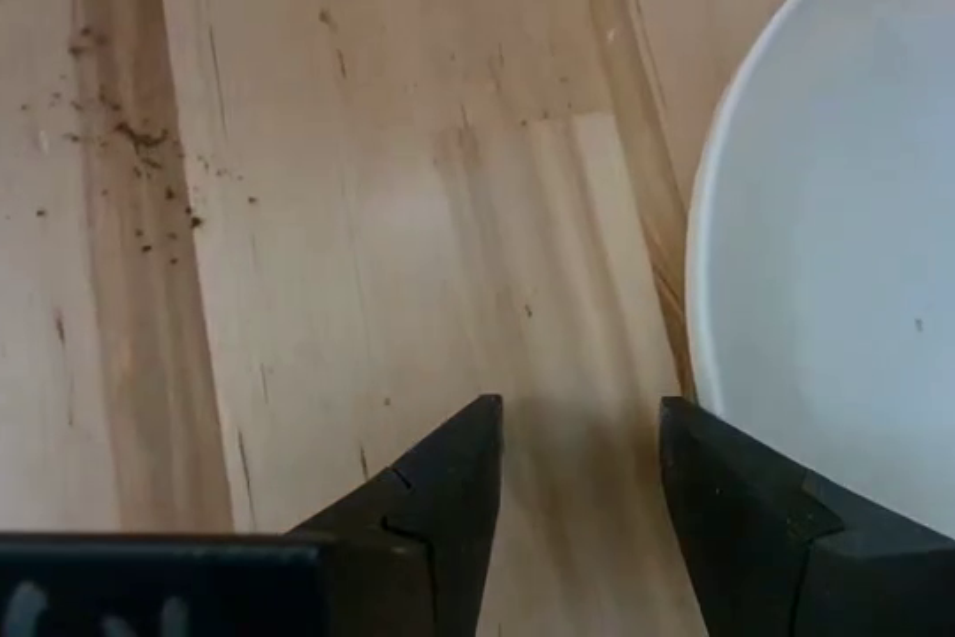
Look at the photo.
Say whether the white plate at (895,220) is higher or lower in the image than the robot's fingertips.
In the image, the white plate at (895,220) appears higher than the robot's fingertips.
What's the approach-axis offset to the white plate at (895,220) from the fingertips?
About 2.6 cm, forward only.
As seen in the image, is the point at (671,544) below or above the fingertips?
In the image, the point at (671,544) is below the fingertips.
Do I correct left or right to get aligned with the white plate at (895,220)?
Right, no doubt.
